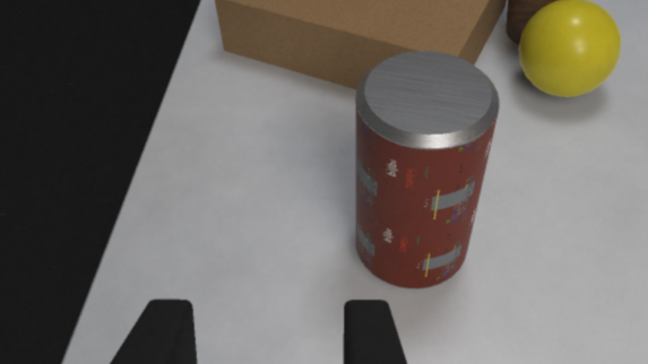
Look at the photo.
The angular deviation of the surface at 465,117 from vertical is 90 deg.
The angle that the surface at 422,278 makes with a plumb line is 0 deg.
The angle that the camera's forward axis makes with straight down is 41 deg.
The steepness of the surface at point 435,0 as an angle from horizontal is 0 deg.
